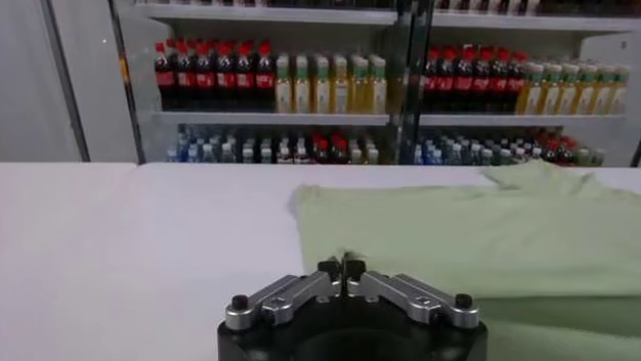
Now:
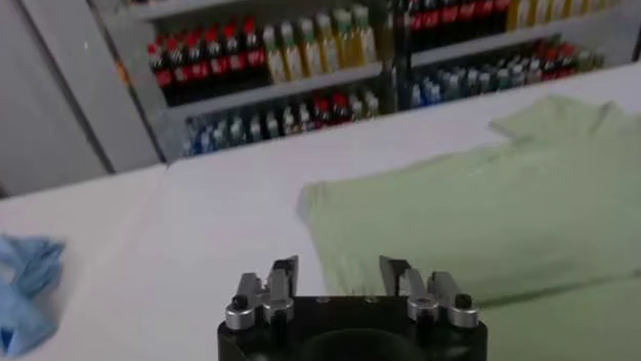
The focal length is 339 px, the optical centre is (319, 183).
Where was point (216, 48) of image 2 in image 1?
[227, 62]
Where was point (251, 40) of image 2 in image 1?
[263, 63]
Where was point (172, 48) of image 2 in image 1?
[182, 52]
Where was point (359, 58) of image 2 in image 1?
[368, 106]
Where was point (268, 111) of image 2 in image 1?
[265, 137]
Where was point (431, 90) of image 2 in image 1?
[433, 153]
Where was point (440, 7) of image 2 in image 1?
[456, 75]
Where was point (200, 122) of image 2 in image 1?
[192, 133]
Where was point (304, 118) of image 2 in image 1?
[300, 152]
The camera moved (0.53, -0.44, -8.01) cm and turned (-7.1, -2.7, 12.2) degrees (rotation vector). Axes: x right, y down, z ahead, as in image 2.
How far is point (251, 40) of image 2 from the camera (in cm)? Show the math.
In image 1: (263, 63)
Lens distortion: small
Corrected for the turn = (263, 63) rotated by (7.1, 2.7, -12.2) degrees = (247, 29)
Parallax in y = 29 - 40 = -11 px
Pixels from centre = 29 - 183 = -154 px
Depth = (focal length * move down - pixels from centre * move ahead) / parallax = (339 * (-0.44) - (-154) * (-8.01)) / (-11) = (-149.16 - 1233.54) / (-11) = -1382.7 / (-11) = 125.7 cm
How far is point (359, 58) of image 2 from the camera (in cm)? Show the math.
In image 1: (368, 106)
Lens distortion: small
Corrected for the turn = (368, 106) rotated by (7.1, 2.7, -12.2) degrees = (364, 49)
Parallax in y = 49 - 58 = -9 px, too small to triangulate
Estimated depth ~ 133.3 cm
